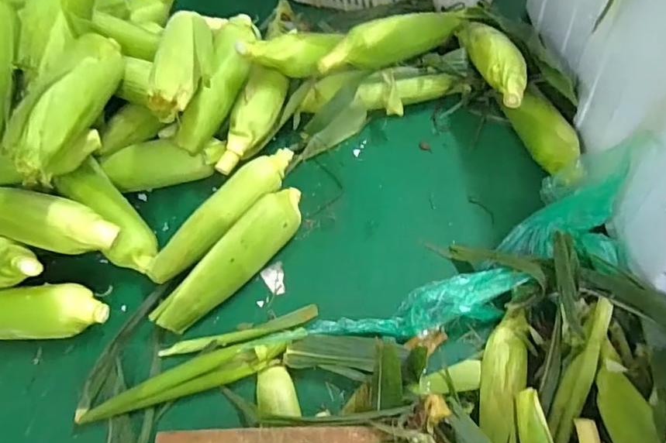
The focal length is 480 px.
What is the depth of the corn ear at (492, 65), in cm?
66.1
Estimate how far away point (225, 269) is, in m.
0.558
